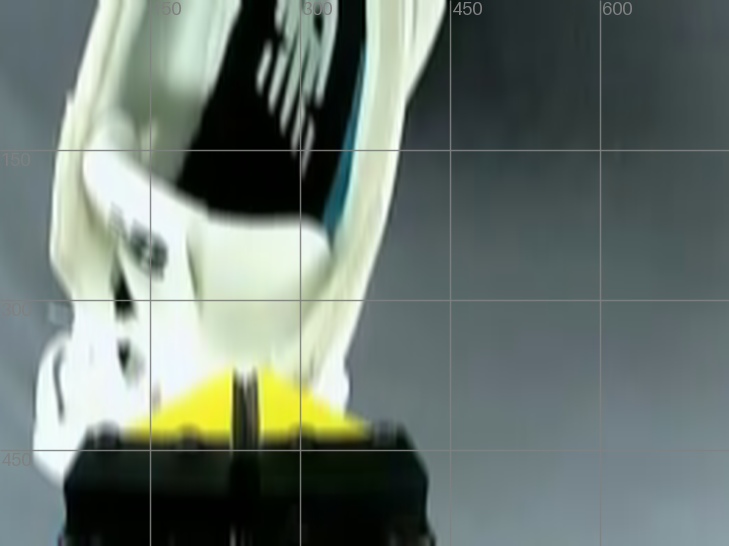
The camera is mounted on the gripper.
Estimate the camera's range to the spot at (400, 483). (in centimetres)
8.1 centimeters.
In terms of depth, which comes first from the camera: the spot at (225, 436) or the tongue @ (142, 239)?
The spot at (225, 436).
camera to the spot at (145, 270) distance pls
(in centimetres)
11.7 centimeters.
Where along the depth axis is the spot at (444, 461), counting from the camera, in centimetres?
25.4 centimeters.
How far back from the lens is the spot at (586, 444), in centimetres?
25.0 centimeters.
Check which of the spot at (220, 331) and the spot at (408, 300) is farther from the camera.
The spot at (408, 300).
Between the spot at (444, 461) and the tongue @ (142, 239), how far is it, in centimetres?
18.8 centimeters.
